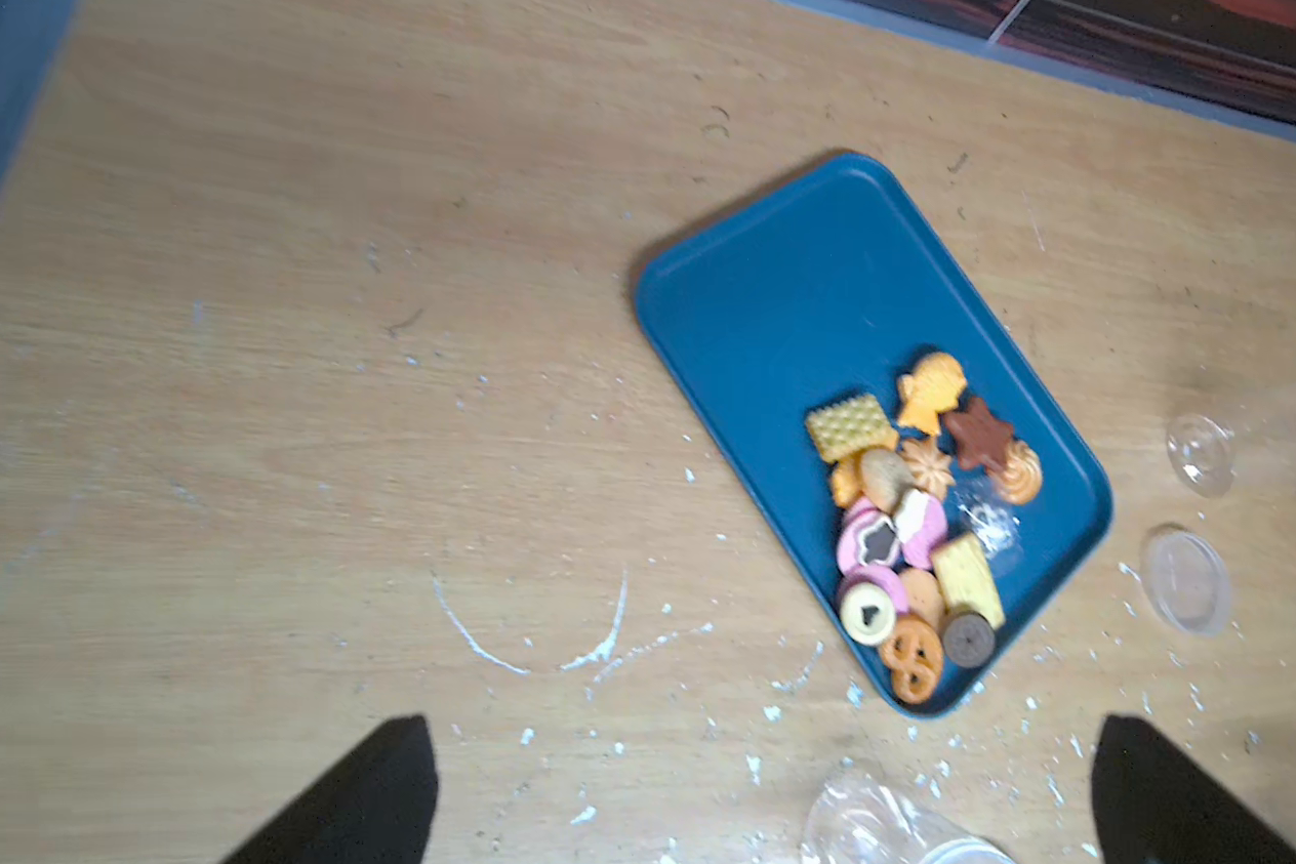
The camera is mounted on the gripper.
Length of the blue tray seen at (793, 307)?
Approximately 31.2 cm
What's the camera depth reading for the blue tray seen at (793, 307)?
Approximately 46.0 cm
